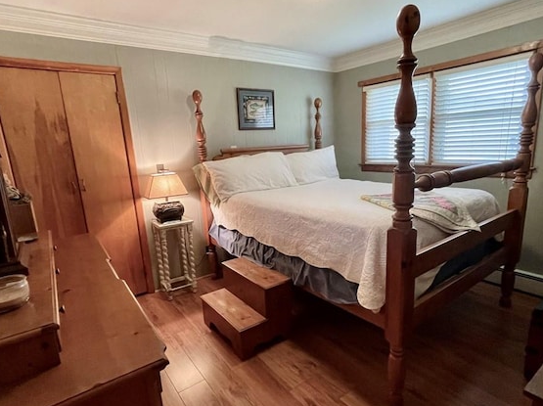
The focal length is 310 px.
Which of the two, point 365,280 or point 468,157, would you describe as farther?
point 468,157

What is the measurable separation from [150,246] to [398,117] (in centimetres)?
243

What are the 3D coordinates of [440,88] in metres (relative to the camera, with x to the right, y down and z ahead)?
(1.62, -1.09, 2.94)

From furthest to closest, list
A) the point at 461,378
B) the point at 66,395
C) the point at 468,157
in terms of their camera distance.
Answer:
the point at 468,157 → the point at 461,378 → the point at 66,395

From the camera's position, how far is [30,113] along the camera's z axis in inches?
90.6

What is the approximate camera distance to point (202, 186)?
2932 millimetres

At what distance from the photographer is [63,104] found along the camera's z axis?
2409mm

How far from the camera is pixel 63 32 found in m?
2.34

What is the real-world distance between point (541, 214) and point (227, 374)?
2.71 m

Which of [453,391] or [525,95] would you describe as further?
[525,95]

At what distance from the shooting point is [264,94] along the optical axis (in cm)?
338

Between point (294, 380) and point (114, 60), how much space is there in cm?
272

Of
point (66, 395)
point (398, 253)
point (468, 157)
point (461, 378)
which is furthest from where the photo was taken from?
point (468, 157)

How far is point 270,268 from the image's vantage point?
7.35ft

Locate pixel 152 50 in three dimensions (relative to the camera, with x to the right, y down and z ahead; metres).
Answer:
(-1.02, -1.31, 2.71)

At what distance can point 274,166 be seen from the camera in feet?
9.92

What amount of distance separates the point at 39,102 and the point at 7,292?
76.6 inches

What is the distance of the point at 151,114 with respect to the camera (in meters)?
2.77

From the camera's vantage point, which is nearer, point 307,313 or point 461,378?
point 461,378

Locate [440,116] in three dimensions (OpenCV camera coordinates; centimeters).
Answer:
(164, -83, 297)

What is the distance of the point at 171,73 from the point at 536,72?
2784 mm

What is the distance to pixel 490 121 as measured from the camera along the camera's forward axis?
264 cm

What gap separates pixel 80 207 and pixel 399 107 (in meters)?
2.49
